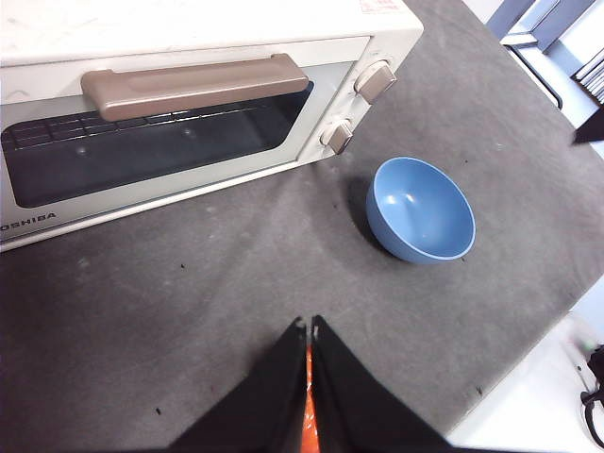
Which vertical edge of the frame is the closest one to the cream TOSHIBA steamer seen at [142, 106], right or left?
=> left
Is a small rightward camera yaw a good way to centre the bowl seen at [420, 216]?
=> yes
